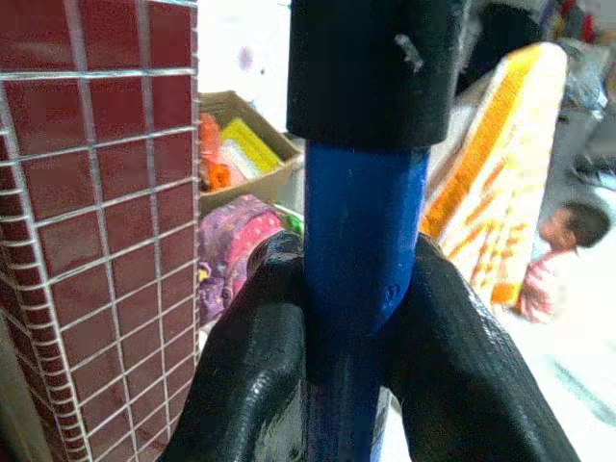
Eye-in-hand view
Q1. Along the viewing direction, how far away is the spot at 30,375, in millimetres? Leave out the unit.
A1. 357

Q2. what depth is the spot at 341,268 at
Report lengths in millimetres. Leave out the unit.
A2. 62

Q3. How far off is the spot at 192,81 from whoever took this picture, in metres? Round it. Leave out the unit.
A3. 0.34

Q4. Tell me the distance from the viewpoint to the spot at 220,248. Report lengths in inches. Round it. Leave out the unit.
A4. 27

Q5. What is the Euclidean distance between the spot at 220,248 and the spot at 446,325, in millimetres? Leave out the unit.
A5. 649

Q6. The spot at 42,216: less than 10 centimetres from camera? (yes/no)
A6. no

